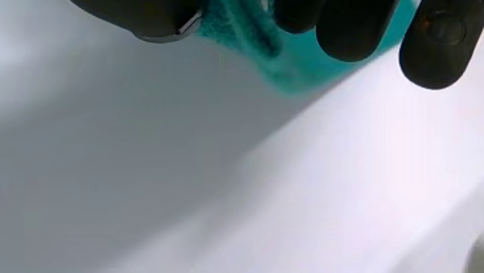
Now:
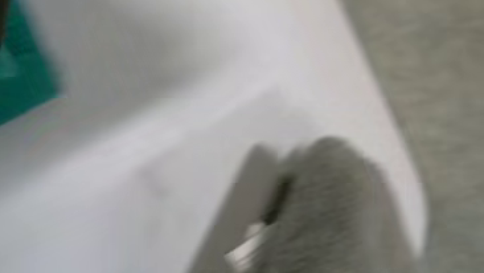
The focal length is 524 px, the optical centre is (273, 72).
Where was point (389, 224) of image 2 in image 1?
out of view
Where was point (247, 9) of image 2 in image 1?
[450, 112]
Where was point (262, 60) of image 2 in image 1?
[469, 157]
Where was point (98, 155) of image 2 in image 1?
[364, 264]
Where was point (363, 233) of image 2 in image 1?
out of view
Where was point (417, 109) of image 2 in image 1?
out of view
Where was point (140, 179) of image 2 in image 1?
out of view
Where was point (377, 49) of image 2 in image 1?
out of view
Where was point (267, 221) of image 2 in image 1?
out of view
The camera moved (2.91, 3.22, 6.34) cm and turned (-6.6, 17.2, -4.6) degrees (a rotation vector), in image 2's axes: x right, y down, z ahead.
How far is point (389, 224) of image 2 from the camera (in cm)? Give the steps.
In image 1: out of view, so can't triangulate
Depth ≈ 29.3 cm
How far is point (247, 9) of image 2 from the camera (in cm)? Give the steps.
In image 1: (450, 112)
Lens distortion: small
Without the rotation = (450, 112) rotated by (6.6, -17.2, 4.6) degrees = (285, 58)
Shift in y = 58 - 9 = 49 px
Pixels from centre = 58 - 72 = -14 px
Depth = (focal length · move down - pixels from centre · move ahead) / shift = (524 · 3.22 - (-14) · 6.34) / 49 = (1687.28 - (-88.76)) / 49 = 1776.04 / 49 = 36.2 cm
